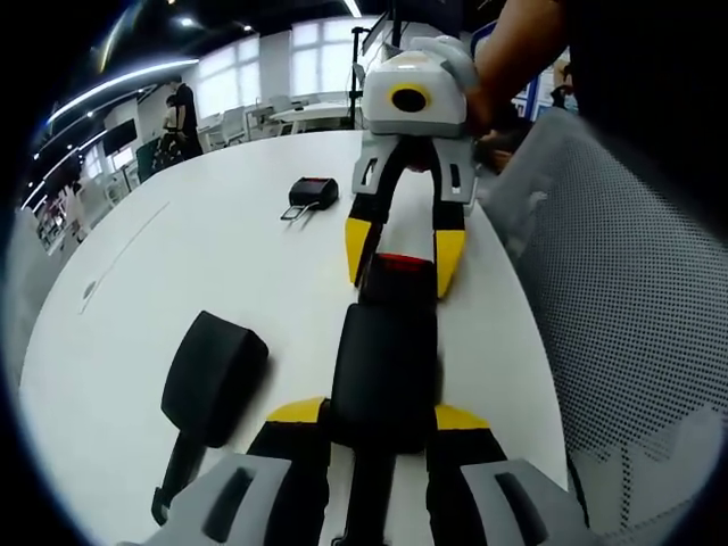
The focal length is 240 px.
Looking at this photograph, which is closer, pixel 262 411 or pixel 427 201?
pixel 262 411

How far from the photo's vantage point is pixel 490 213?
0.908 ft

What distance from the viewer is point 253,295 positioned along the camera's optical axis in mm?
177

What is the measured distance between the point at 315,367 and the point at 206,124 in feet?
12.395

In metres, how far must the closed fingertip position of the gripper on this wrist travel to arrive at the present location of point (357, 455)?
0.033

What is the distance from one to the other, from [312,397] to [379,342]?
0.182 feet

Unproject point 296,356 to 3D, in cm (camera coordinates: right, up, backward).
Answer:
(-5.0, -4.2, -14.4)

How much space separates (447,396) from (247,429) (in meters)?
0.120

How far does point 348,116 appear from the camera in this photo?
1438 mm

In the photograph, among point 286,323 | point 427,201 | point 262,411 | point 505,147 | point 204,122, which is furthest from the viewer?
point 204,122

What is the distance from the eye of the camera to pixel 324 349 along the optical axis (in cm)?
14.8

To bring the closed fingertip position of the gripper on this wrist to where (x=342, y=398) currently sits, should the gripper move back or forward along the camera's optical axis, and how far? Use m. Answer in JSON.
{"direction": "back", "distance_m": 0.019}

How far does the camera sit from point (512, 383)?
0.429ft

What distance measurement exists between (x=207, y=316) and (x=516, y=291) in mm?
239

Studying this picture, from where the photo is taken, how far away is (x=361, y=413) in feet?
0.303

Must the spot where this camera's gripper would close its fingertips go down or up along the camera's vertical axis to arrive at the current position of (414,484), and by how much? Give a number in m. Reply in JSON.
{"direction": "down", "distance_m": 0.042}

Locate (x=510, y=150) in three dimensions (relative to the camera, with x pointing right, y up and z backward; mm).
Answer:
(483, 500, -650)

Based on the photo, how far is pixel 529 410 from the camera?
0.384ft

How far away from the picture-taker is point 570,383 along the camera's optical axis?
0.124m

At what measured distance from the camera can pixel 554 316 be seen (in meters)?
0.162

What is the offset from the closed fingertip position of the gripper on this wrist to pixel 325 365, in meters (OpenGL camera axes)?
(-0.033, 0.012, -0.025)

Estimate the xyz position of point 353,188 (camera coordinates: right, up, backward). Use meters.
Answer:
(-0.017, 0.083, -0.182)

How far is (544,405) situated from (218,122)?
11.788 ft

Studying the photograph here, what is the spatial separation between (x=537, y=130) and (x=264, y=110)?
3.785 metres

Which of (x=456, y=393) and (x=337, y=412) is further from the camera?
(x=456, y=393)

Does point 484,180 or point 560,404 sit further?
point 484,180

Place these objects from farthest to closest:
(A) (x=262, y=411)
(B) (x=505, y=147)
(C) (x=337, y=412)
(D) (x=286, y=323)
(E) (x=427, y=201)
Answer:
(B) (x=505, y=147) > (E) (x=427, y=201) > (D) (x=286, y=323) > (A) (x=262, y=411) > (C) (x=337, y=412)
